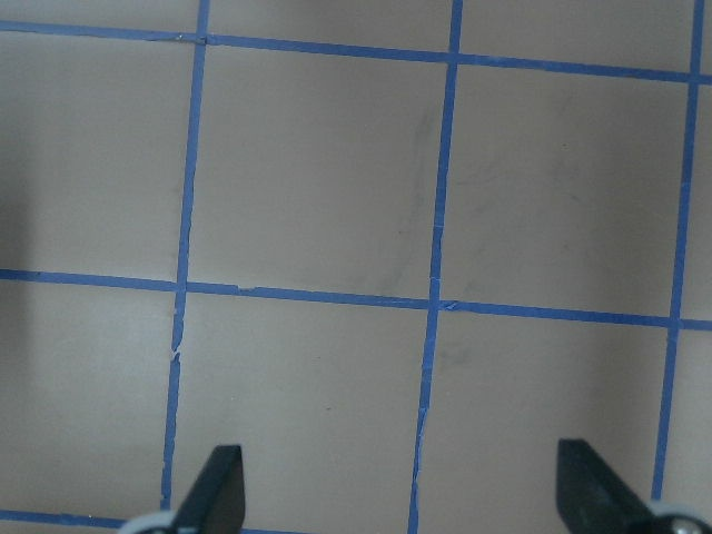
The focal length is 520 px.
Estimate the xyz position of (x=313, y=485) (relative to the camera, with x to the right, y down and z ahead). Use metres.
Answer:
(-0.043, 0.211, 0.504)

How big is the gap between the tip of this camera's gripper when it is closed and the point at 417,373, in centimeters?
34.7

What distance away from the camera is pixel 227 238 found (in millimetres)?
497

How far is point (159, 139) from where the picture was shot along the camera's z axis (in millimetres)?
494

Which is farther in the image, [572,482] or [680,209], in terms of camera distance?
[680,209]

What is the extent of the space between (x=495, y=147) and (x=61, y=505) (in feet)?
1.797

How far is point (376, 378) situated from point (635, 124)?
0.351 m

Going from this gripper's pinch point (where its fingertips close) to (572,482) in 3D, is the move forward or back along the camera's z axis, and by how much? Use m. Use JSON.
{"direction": "back", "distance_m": 0.026}

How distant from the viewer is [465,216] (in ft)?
1.636

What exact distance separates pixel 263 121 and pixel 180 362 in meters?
0.245

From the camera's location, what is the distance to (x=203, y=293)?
0.498 meters

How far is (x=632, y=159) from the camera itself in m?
0.498

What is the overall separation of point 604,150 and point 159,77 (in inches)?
17.06

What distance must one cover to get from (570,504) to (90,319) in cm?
47.9

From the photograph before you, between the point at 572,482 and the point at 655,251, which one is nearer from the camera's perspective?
the point at 572,482

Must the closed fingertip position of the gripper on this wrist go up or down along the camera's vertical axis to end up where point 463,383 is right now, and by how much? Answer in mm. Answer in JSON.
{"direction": "down", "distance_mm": 54}

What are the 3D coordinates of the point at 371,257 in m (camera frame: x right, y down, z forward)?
(0.013, -0.011, 0.499)

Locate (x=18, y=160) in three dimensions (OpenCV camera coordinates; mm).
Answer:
(-326, -104, 494)

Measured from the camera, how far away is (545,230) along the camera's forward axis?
0.500m

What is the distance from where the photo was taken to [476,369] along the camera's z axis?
503mm

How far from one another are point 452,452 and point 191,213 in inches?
13.50

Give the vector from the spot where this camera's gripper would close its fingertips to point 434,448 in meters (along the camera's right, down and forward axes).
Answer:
(0.063, 0.118, 0.344)

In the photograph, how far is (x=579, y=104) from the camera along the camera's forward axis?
49.6 cm

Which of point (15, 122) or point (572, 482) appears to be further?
point (15, 122)

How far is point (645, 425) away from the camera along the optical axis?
50.5 cm
